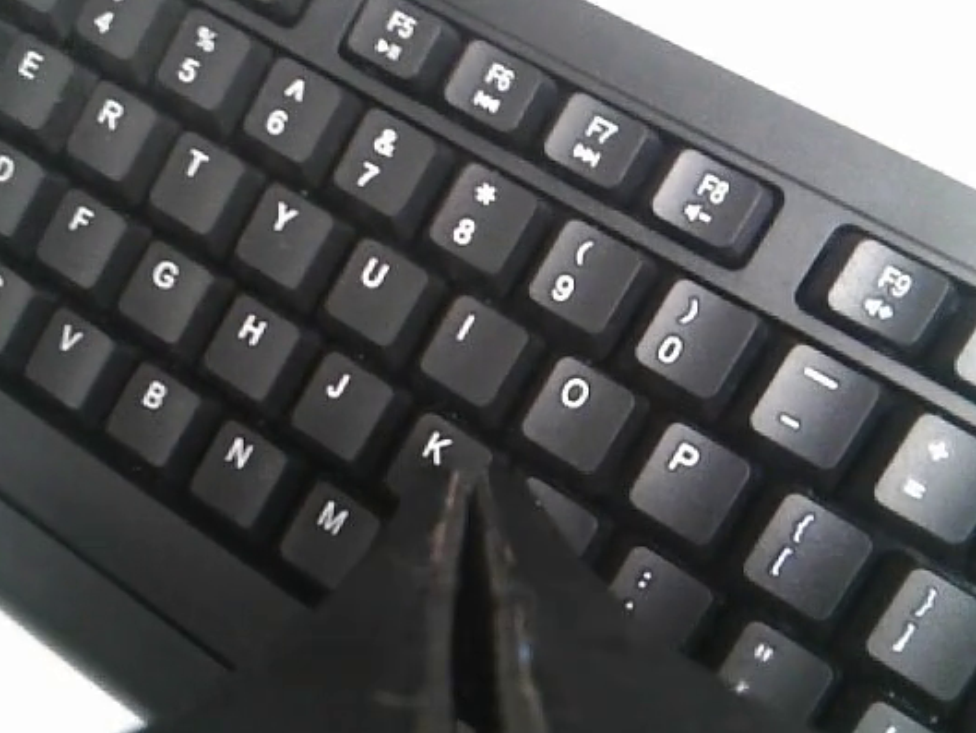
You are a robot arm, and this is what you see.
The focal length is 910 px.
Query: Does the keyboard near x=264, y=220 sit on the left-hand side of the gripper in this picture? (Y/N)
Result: Y
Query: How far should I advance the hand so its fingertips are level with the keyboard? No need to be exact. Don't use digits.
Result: five centimetres
